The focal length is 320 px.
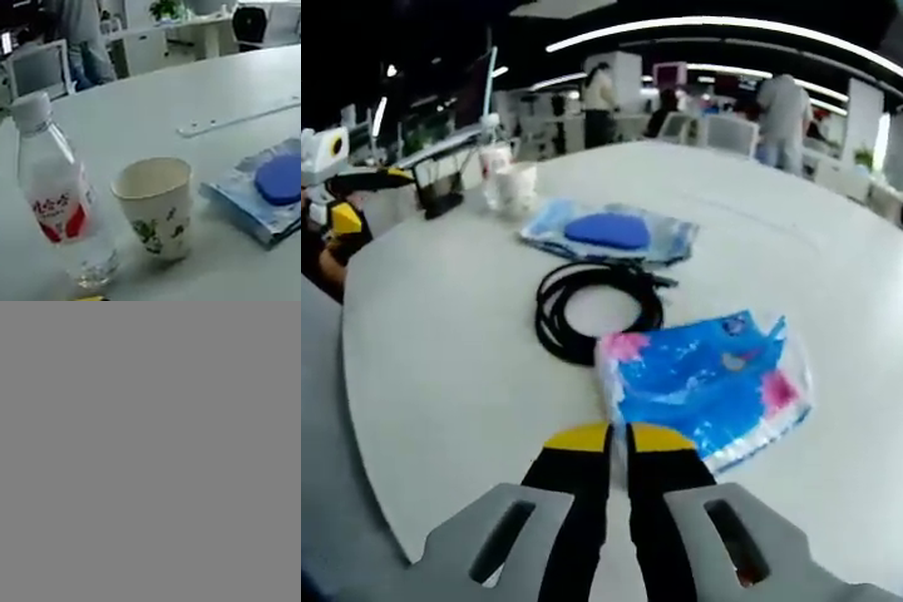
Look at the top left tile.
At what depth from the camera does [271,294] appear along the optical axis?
0.749 ft

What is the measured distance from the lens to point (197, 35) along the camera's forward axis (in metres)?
4.380

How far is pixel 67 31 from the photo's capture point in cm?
242.3

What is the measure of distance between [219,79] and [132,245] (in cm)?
61.6

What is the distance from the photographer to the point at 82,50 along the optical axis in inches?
100.30

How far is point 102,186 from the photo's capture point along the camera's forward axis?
45.5 centimetres

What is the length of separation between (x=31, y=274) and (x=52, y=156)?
0.543 feet

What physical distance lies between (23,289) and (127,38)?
304.2cm

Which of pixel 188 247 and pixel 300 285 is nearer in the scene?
pixel 300 285

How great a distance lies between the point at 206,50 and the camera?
3.994 m

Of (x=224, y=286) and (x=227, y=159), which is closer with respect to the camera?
(x=224, y=286)

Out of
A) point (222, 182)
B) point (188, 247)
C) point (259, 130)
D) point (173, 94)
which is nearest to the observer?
point (188, 247)

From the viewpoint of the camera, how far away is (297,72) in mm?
788

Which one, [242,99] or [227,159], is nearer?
[227,159]

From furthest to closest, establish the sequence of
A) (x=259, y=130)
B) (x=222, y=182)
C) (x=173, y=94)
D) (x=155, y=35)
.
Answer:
(x=155, y=35), (x=173, y=94), (x=259, y=130), (x=222, y=182)

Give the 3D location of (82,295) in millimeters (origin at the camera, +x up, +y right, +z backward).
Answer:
(-132, -75, -281)

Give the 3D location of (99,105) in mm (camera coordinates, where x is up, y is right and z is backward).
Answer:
(118, -142, -844)

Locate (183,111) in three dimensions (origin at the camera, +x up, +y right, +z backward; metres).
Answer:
(0.081, 0.068, -0.659)

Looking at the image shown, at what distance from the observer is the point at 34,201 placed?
0.241 metres

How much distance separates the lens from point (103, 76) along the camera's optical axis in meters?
2.693

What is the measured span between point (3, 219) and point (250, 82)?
0.632 metres

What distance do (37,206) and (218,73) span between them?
2.501 feet

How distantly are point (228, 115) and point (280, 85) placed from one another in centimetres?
21.6
